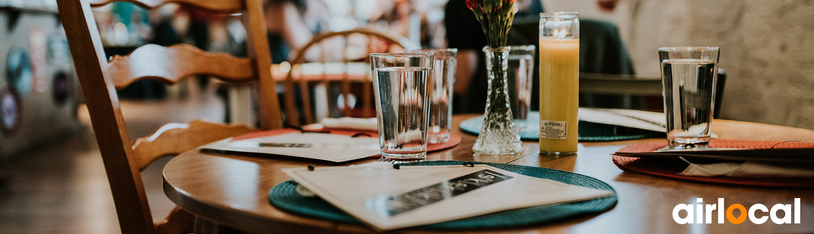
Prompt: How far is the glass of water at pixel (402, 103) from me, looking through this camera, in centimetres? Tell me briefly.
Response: The glass of water at pixel (402, 103) sits about 80.2 centimeters away.

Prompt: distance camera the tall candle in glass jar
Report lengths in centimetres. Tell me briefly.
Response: Maybe 89.8 centimeters.

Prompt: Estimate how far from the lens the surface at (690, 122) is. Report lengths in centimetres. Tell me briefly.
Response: 84.1 centimeters.

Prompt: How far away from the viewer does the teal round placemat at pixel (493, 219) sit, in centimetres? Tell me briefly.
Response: It's 58.7 centimeters away.

